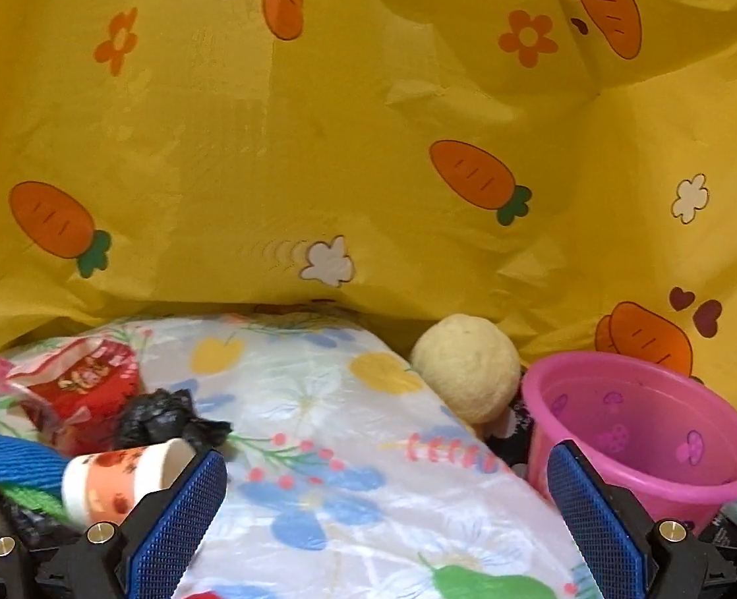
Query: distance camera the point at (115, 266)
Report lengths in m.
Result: roughly 0.422 m
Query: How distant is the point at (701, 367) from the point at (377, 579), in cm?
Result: roughly 48.0 cm
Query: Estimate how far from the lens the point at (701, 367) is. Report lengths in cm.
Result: roughly 38.8 cm
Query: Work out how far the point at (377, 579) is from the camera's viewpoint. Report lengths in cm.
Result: roughly 19.9 cm
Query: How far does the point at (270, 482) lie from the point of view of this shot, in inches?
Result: roughly 10.5 in
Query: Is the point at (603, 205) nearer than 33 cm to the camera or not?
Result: no
